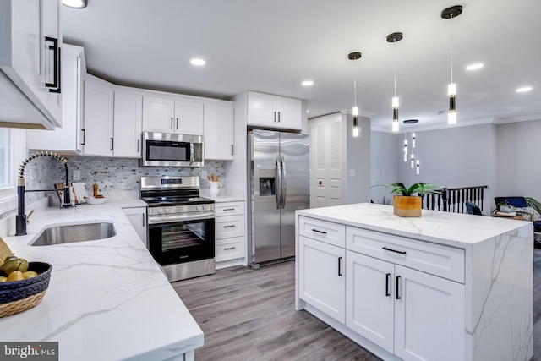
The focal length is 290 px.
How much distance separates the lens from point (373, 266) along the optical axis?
1.90m

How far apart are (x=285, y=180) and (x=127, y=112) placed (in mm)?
2152

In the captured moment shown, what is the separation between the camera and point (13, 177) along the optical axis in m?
1.97

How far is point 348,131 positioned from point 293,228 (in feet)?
6.83

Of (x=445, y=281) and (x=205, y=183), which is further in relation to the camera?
(x=205, y=183)

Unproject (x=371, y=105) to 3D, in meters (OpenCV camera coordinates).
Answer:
(1.68, -1.25, 4.73)

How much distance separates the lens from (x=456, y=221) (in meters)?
1.97

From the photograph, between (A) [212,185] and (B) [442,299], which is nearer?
(B) [442,299]

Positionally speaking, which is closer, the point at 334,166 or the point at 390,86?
the point at 390,86

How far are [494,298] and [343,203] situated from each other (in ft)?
11.3

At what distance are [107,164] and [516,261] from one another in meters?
4.05

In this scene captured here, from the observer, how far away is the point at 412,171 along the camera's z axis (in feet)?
24.7

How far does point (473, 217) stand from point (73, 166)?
4057mm

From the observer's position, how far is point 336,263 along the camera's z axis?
217 cm

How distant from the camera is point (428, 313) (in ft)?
5.23

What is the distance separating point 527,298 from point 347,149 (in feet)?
11.1

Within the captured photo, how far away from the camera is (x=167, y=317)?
2.41 ft

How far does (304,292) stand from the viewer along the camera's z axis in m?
2.51

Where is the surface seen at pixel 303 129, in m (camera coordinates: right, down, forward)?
(0.51, -0.78, 4.38)

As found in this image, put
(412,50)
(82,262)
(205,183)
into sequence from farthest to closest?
(205,183)
(412,50)
(82,262)

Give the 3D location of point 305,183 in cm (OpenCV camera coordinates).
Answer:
(51, 5, 417)

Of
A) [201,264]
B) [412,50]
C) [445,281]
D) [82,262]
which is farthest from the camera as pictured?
[201,264]

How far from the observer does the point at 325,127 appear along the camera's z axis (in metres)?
5.38
